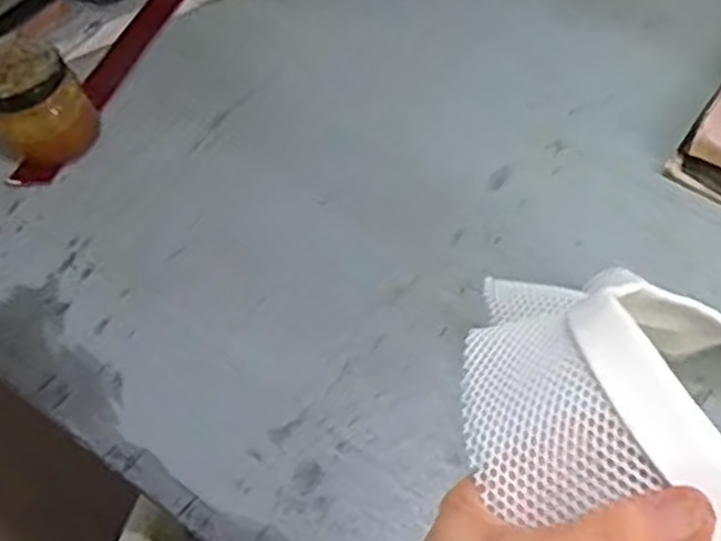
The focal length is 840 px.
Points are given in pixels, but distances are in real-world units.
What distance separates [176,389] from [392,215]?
173 millimetres

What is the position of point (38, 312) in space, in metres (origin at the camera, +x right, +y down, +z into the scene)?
(-0.199, 0.027, 0.551)

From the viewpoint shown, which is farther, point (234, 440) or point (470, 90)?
point (470, 90)

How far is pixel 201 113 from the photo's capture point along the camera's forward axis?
60.8 centimetres

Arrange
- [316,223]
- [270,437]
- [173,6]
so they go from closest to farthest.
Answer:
[270,437] < [316,223] < [173,6]

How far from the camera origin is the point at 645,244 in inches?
20.19

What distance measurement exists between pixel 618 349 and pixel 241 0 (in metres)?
0.483

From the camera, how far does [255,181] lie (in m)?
0.578

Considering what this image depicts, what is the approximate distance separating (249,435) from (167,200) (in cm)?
17.8

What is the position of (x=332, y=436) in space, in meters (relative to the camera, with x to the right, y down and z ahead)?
(-0.015, 0.095, 0.484)

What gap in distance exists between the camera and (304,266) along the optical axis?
543mm

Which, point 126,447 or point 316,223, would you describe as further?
point 316,223

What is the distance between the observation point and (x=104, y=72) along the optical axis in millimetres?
650

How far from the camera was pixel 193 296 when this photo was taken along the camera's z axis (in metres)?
0.545

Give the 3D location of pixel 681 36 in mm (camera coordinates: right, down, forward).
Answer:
(232, -169, 585)

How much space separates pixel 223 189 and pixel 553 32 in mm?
263

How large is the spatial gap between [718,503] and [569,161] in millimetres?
348

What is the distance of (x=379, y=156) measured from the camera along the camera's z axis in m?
0.576

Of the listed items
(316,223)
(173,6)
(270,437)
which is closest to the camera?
(270,437)

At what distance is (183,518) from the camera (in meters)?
0.474

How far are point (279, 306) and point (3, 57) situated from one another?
237mm

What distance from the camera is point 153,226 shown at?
56.9 cm
